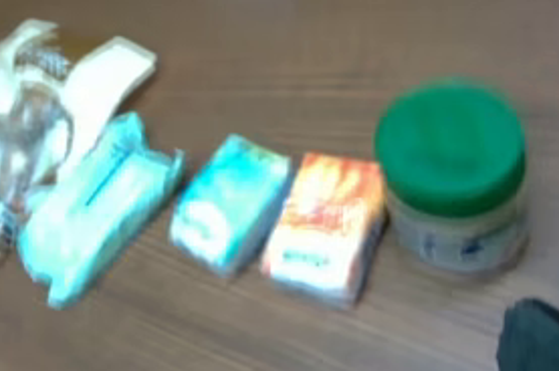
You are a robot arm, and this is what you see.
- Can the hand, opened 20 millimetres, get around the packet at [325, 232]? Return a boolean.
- false
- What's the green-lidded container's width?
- about 57 millimetres
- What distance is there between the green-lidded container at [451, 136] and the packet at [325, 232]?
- about 91 millimetres
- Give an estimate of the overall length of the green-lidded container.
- about 95 millimetres
